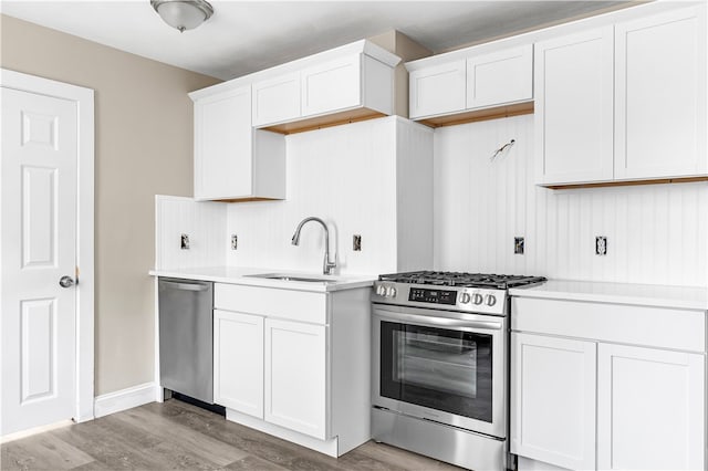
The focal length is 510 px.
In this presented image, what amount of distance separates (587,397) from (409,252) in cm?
132

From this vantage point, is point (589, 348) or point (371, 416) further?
point (371, 416)

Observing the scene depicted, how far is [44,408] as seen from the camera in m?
3.14

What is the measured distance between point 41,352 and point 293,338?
64.1 inches

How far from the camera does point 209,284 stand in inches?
131

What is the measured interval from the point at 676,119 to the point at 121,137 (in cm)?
337

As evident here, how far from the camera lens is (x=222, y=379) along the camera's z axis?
10.7 ft

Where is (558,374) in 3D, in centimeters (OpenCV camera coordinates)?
(96, 65, 237)

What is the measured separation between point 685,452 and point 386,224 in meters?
1.86

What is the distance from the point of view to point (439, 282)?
270cm

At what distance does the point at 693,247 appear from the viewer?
2.56 meters

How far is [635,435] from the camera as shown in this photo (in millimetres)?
2186

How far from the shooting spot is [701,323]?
2.03 metres

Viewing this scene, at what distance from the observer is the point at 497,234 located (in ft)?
10.4

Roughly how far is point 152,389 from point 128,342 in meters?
0.41

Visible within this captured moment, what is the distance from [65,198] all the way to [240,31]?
5.07ft

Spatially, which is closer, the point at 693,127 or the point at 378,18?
the point at 693,127

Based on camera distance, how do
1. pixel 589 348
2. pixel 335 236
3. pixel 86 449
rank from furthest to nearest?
pixel 335 236
pixel 86 449
pixel 589 348

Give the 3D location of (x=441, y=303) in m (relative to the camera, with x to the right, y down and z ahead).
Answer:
(0.46, 0.36, 2.65)

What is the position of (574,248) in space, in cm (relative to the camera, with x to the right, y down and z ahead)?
(127, 7, 290)

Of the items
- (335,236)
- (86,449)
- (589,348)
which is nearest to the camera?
(589,348)

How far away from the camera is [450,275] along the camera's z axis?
10.0 ft

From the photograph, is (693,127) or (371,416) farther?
(371,416)
